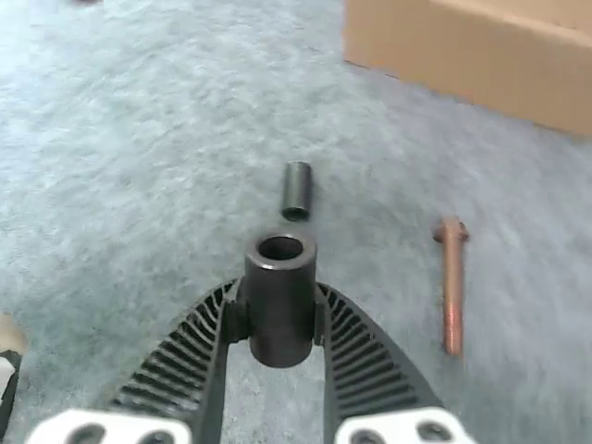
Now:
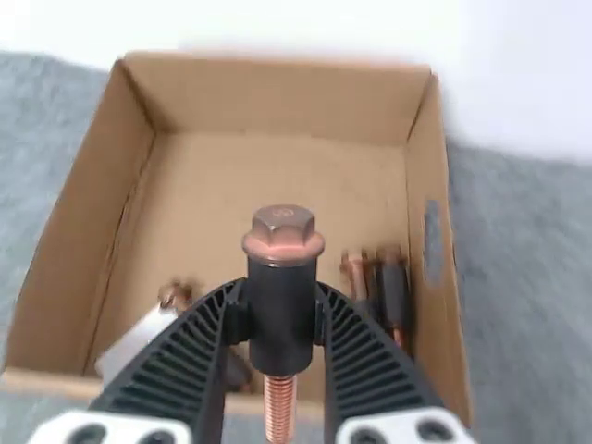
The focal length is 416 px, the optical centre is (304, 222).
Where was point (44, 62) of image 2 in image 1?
out of view
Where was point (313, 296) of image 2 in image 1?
on the gripper
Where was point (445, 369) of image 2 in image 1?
out of view
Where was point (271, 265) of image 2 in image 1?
moved
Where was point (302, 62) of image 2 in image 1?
out of view
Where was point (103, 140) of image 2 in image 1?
out of view
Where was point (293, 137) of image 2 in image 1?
out of view
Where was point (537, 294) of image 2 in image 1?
out of view
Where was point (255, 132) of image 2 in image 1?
out of view
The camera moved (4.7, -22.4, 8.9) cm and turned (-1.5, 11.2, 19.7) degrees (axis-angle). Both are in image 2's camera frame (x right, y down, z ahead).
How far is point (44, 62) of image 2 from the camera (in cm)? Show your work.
Same point in image 1: out of view, so can't triangulate
Depth by eye: about 35.3 cm
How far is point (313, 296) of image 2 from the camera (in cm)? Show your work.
Same point in image 1: it moves with the camera, so can't triangulate
Depth by eye: about 11.6 cm
